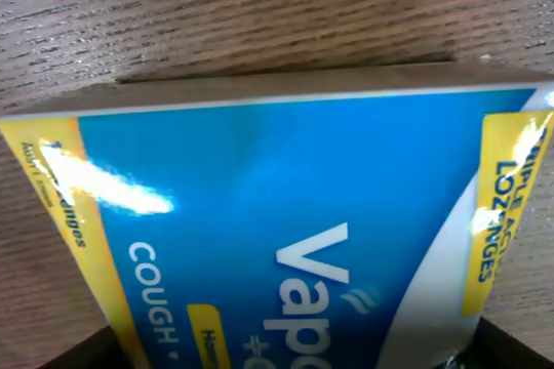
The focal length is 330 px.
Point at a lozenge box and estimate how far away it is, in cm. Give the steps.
Location: (292, 205)
Edges: (55, 223), (521, 214)
Span in pixels = √((521 − 55)² + (223 − 214)²) = 466 px
Real span ≈ 7.6 cm
Depth = focal length × real span ÷ span in pixels = 330 × 7.6 ÷ 466 = 5.4 cm
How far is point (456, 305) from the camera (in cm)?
6.0
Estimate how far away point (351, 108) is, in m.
0.047
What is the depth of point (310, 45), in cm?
6.9
